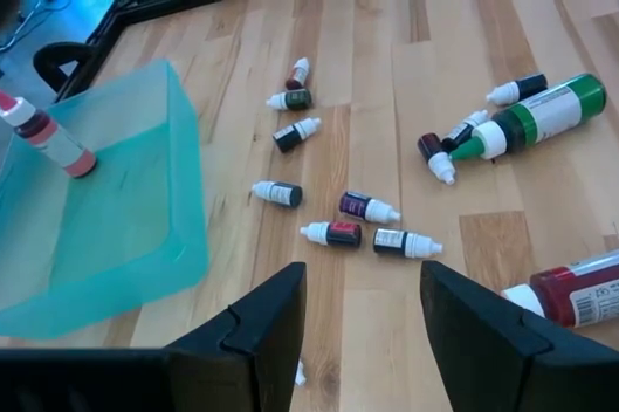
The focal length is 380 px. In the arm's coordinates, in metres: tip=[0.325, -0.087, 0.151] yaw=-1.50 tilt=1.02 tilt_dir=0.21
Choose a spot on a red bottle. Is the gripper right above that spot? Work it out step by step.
Red bottle: at (595, 290)
Going straight down, the gripper lands at: (405, 397)
Error right in the image ≈ 0.111 m
Error up in the image ≈ 0.041 m
Image right, in the arm's axes = (cos(yaw), sin(yaw)) = (cos(-1.50), sin(-1.50)) = (0.071, -0.997)
Image up, in the arm's axes = (-sin(yaw), cos(yaw)) = (0.997, 0.071)
Move = error right · image right + error up · image up = 0.111 · (0.071, -0.997) + 0.041 · (0.997, 0.071) = (0.049, -0.108) m
Target = tip + move = (0.325, -0.087) + (0.049, -0.108) = (0.374, -0.195) m
Distance to move = √(0.049² + (-0.108)²) = 0.119 m
Lined up (within 0.02 m)? 0.119 ≥ 0.02, so no
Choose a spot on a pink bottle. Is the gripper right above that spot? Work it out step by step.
Pink bottle: at (36, 126)
Going straight down, the gripper lands at: (405, 397)
Error right in the image ≈ -0.334 m
Error up in the image ≈ 0.248 m
Image right, in the arm's axes = (cos(yaw), sin(yaw)) = (cos(-1.50), sin(-1.50)) = (0.071, -0.997)
Image up, in the arm's axes = (-sin(yaw), cos(yaw)) = (0.997, 0.071)
Move = error right · image right + error up · image up = -0.334 · (0.071, -0.997) + 0.248 · (0.997, 0.071) = (0.224, 0.351) m
Target = tip + move = (0.325, -0.087) + (0.224, 0.351) = (0.549, 0.264) m
Distance to move = √(0.224² + 0.351²) = 0.416 m
Lined up (within 0.02 m)? 0.416 ≥ 0.02, so no
